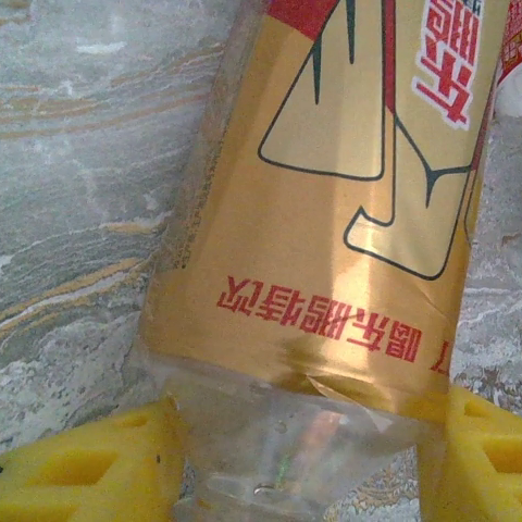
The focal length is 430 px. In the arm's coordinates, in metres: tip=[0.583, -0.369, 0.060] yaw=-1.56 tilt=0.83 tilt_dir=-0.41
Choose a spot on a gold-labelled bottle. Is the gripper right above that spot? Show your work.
Gold-labelled bottle: pixel (336, 185)
Where the gripper would land: (293, 422)
Offset right in the picture ≈ -0.005 m, after correcting for the viewing angle (in raw pixels, the point is right of the landing spot)
Offset up in the picture ≈ 0.042 m
Picture right, in the arm's axes = (cos(yaw), sin(yaw)) = (cos(-1.56), sin(-1.56)) = (0.011, -1.000)
Picture up, in the arm's axes = (-sin(yaw), cos(yaw)) = (1.000, 0.011)
Move = offset right × picture right + offset up × picture up = -0.005 × (0.011, -1.000) + 0.042 × (1.000, 0.011) = (0.042, 0.005) m
New position = tip + move = (0.583, -0.369) + (0.042, 0.005) = (0.625, -0.364) m
Length of the move = √(0.042² + 0.005²) = 0.042 m
Lined up (within 0.02 m)? 0.042 ≥ 0.02, so no
